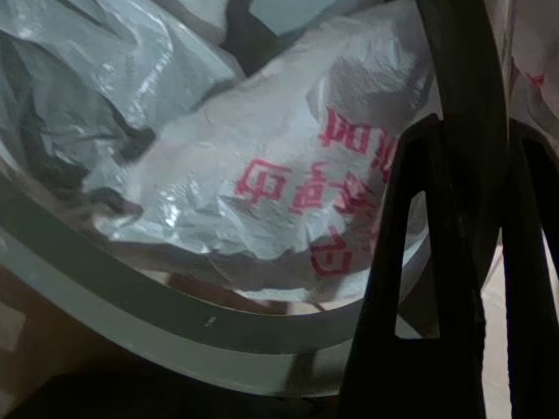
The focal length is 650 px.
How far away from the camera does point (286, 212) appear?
0.249m

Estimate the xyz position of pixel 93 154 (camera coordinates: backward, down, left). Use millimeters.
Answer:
(-278, -22, 72)

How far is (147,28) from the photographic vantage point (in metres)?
0.275

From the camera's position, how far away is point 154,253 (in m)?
0.260

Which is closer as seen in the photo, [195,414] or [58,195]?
[58,195]

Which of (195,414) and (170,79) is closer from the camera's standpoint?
(170,79)

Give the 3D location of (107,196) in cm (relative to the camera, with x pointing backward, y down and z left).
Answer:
(-27.0, -0.6, 6.4)

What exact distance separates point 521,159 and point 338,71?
0.505ft

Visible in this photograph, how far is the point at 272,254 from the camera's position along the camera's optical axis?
0.244 meters

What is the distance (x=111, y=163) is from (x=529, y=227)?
205 mm

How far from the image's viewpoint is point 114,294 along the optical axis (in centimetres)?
24.7

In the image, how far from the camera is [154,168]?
0.857 ft

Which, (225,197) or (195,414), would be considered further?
(195,414)

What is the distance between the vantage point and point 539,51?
0.620ft

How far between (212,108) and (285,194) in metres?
0.046

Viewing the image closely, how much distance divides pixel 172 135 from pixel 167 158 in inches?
0.41

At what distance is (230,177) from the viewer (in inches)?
10.11

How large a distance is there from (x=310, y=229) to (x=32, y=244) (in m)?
0.103

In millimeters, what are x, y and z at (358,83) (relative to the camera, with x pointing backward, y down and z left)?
(-250, -49, -31)

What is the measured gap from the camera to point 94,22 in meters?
0.274

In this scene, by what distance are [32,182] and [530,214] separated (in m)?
0.223
